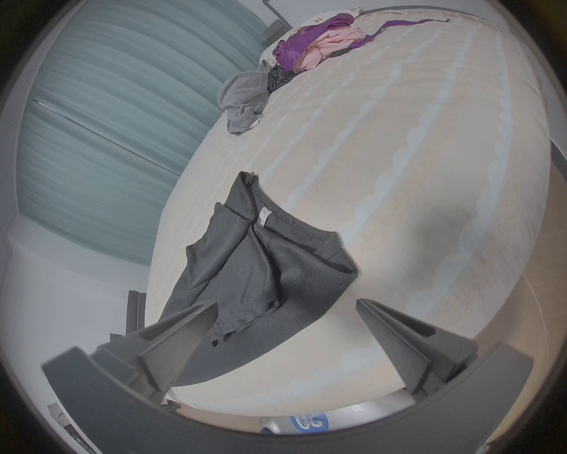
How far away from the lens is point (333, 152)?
0.156 metres

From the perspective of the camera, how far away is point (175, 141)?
3.785 ft

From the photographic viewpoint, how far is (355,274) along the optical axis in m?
0.102

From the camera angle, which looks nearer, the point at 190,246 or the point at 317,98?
the point at 317,98

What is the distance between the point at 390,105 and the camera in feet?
0.400

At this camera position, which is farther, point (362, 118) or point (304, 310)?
point (362, 118)

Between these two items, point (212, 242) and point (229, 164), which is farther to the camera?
point (229, 164)

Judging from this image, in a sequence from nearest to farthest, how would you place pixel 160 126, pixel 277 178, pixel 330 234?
pixel 330 234 → pixel 277 178 → pixel 160 126

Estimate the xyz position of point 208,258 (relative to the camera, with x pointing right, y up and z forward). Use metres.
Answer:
(-0.123, -0.051, 0.234)

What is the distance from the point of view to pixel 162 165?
1.232m

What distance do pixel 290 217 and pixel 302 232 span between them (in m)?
0.025

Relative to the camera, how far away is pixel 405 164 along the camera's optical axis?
0.101 metres

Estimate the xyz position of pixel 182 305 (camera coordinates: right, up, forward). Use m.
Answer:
(-0.199, -0.153, 0.247)

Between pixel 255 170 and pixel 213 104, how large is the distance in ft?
4.760

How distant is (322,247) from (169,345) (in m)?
0.119

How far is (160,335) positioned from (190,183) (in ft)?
2.367

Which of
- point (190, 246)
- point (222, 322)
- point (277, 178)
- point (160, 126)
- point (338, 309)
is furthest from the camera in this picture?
point (160, 126)

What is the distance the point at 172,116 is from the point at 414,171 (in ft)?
5.609

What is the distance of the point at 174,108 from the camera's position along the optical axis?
0.962m

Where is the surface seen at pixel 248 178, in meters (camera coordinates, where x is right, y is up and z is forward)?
(-0.056, 0.079, 0.237)

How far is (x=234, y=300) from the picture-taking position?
160mm

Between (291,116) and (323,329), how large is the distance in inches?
12.37

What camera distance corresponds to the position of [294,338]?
114mm
